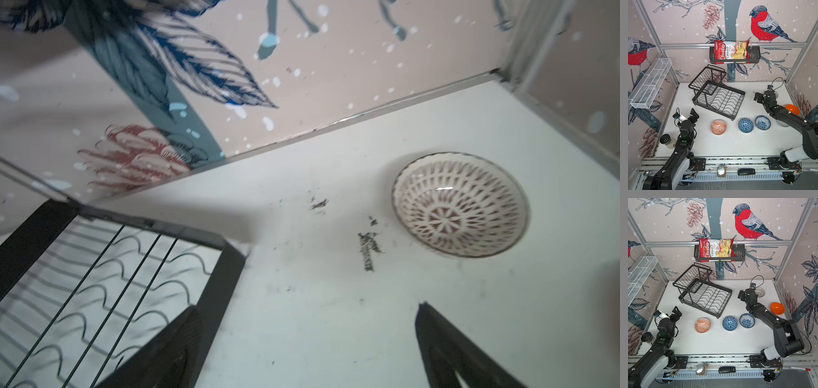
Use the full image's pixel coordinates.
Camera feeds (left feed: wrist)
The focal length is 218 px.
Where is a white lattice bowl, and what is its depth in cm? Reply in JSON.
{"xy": [459, 204], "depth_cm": 25.3}
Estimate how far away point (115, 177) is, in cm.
46.9
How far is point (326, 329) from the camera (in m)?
0.234
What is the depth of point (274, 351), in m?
0.234
